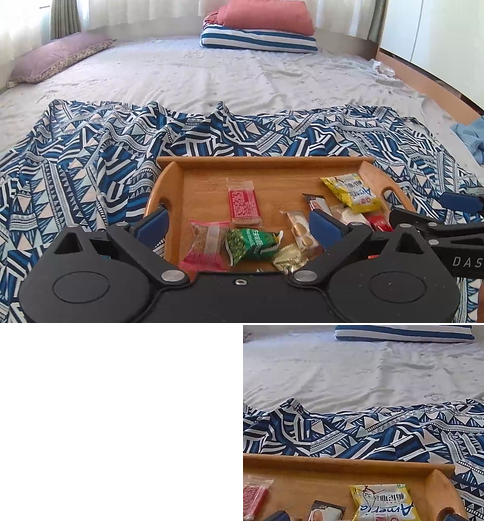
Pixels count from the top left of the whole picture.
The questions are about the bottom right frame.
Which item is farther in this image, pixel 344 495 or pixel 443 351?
pixel 443 351

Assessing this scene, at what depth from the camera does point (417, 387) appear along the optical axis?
0.636m

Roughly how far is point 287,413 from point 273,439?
6.5cm

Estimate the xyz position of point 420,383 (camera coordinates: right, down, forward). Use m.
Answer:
(0.147, -0.104, 0.662)

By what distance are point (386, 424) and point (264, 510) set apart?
0.261 metres

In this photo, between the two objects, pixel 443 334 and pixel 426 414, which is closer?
pixel 426 414

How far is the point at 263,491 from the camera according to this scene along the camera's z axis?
307 mm

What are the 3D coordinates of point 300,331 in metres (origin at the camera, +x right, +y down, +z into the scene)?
(-0.379, -0.562, 1.491)

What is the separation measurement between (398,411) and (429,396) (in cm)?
12.0

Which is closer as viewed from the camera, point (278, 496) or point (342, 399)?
point (278, 496)

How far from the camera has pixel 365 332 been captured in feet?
3.721

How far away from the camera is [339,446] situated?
0.410 m

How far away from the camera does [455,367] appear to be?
79.2 centimetres

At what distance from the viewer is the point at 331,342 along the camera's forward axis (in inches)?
45.22

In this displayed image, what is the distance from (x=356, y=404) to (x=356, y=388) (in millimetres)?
97

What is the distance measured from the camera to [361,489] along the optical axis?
0.293 m

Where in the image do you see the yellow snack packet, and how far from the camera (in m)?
(386, 510), 0.259 m

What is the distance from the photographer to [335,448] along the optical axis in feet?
1.336
